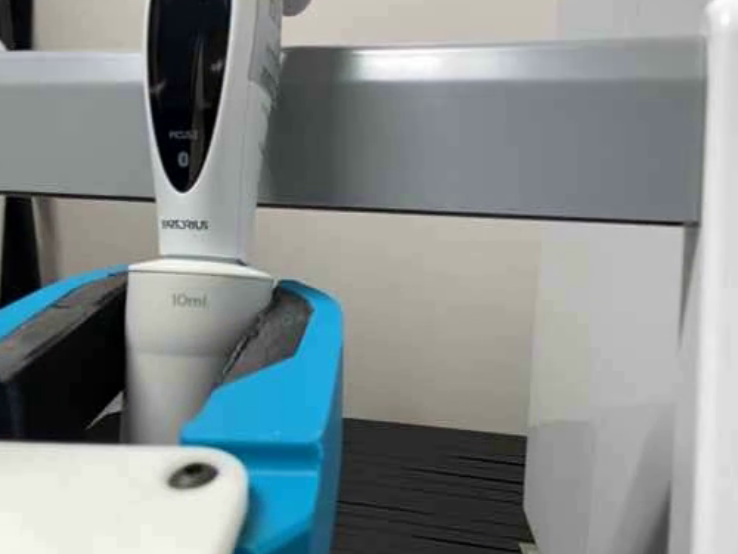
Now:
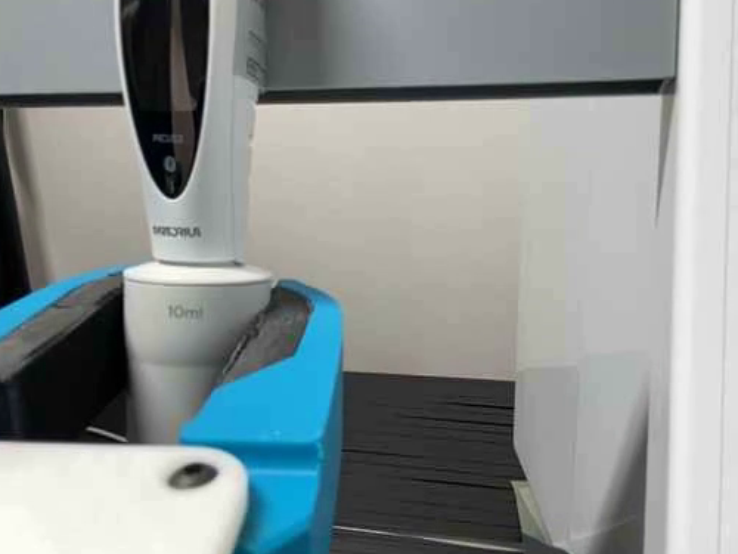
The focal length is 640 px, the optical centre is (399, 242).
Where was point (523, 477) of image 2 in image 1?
[531, 540]
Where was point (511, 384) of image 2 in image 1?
[523, 440]
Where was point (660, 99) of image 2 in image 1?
[684, 231]
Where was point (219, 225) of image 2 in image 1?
moved
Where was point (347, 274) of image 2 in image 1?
[358, 316]
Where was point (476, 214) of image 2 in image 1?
[487, 264]
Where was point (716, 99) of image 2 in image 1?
[737, 247]
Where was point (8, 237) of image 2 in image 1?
[26, 267]
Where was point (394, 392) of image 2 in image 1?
[403, 442]
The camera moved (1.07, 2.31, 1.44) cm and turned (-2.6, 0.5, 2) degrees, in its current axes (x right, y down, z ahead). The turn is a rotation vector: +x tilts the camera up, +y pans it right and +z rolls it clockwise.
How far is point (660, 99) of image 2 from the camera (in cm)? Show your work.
Match in image 1: (684, 231)
Lens distortion: small
Without the rotation = (684, 231) rotated by (2.6, -0.5, -2) degrees = (677, 192)
Shift in y = 192 - 99 = 93 px
Pixels from centre = 192 - 242 = -50 px
Depth = (focal length · move down - pixels from centre · move ahead) / shift = (640 · 2.31 - (-50) · 1.44) / 93 = (1478.4 - (-72)) / 93 = 1550.4 / 93 = 16.7 cm
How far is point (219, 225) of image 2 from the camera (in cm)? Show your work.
Match in image 1: it moved, so can't triangulate
Depth ≈ 11.9 cm
